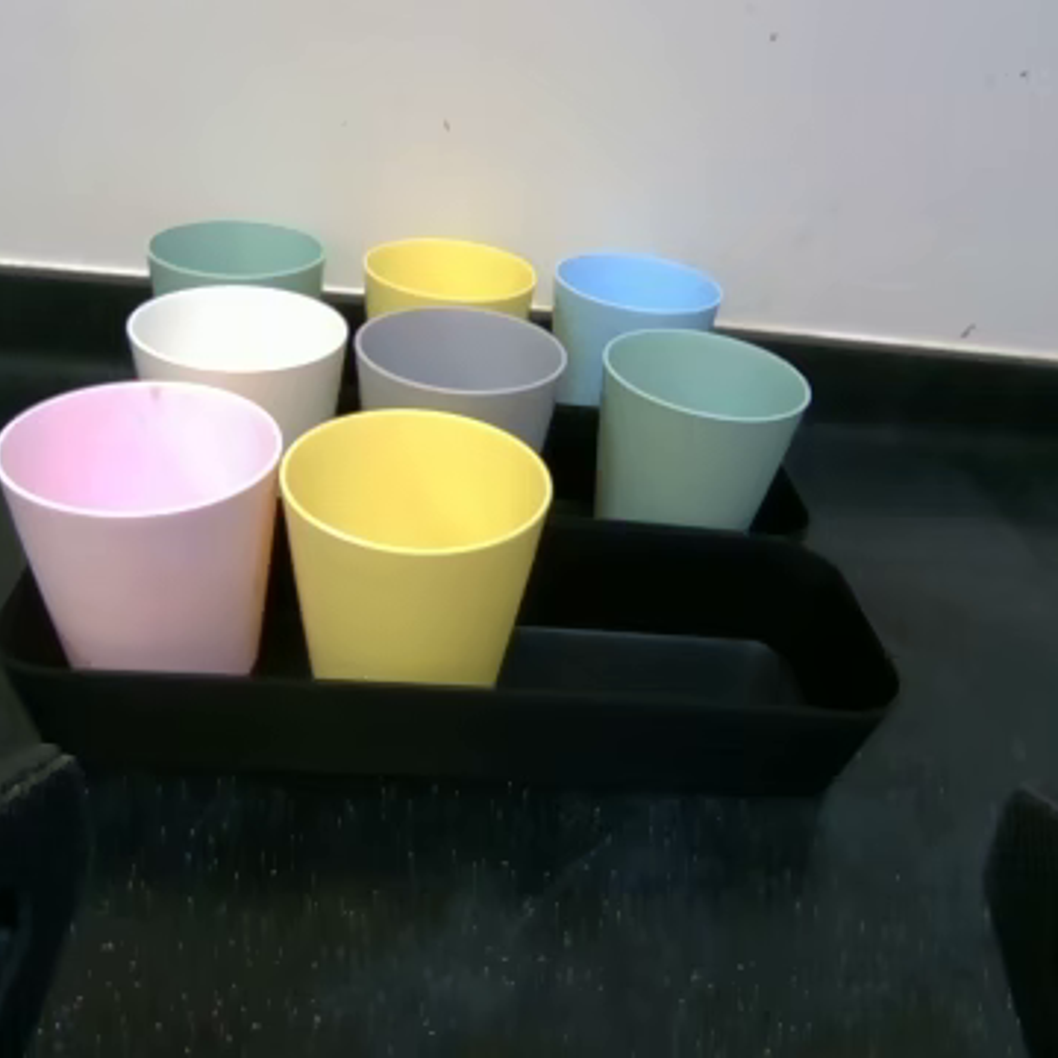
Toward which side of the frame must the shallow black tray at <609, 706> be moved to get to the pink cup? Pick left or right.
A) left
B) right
A) left
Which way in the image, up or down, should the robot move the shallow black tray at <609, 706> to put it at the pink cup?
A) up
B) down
A) up
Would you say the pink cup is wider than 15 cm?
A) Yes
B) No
B) No
